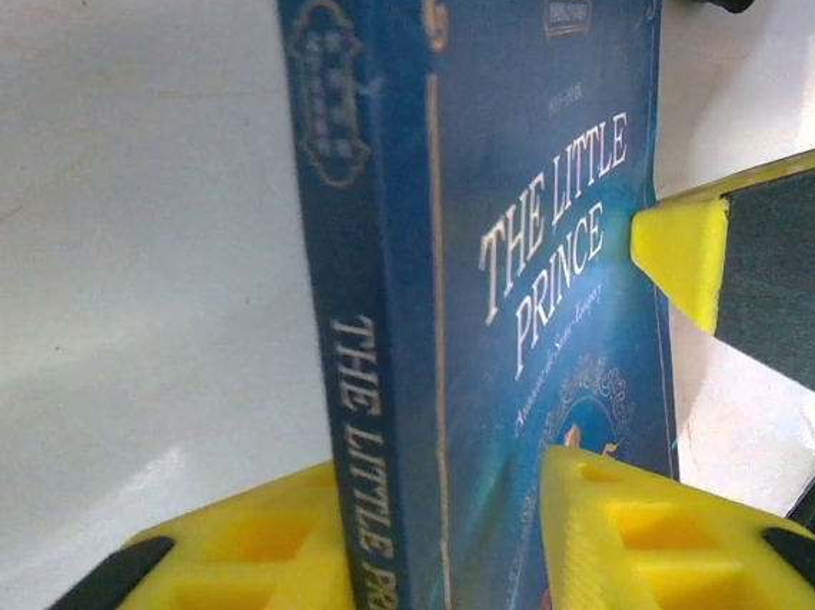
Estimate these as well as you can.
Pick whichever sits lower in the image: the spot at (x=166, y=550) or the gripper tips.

the spot at (x=166, y=550)

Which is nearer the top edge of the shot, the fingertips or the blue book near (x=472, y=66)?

the blue book near (x=472, y=66)

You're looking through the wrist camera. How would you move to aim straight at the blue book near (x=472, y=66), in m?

0.000 right / 0.065 up

